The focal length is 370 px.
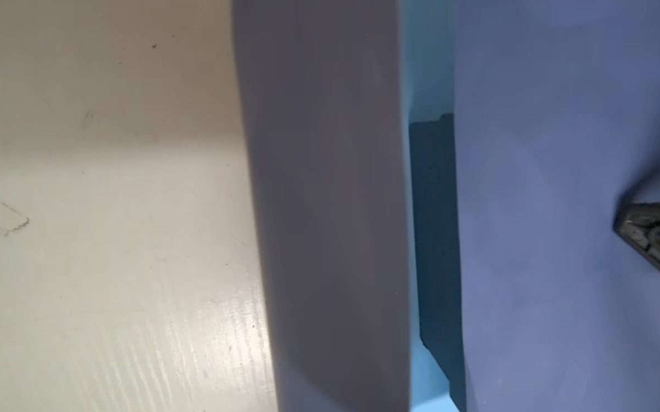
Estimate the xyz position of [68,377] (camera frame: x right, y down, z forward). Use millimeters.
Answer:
(-122, 78, 204)

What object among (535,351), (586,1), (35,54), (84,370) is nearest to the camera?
(586,1)

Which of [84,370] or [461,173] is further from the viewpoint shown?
[84,370]

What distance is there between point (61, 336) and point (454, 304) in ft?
0.605

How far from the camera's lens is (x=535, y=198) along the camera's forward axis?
13.7 centimetres

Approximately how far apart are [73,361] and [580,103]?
0.254 meters

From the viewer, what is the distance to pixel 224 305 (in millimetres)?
207

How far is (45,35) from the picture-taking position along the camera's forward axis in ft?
0.593

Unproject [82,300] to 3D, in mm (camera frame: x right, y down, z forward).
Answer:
(-111, 42, 199)

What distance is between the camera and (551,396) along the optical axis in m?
0.152

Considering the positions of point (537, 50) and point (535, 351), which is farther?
point (535, 351)

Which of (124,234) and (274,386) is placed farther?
(274,386)

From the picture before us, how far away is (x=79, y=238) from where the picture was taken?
0.639 feet

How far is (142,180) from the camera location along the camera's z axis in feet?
0.634

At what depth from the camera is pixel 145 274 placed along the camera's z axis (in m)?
0.200

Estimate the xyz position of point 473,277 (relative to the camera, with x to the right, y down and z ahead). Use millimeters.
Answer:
(57, 27, 138)

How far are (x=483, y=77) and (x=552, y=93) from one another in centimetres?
3.1

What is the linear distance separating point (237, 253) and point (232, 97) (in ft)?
0.235

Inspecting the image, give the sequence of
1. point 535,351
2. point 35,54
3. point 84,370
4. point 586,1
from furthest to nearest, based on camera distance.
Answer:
point 84,370 → point 35,54 → point 535,351 → point 586,1

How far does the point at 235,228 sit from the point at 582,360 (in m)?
0.182

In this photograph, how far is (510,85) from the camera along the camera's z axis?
0.127 m

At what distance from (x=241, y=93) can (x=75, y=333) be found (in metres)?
0.132

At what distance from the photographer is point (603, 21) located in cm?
12.6
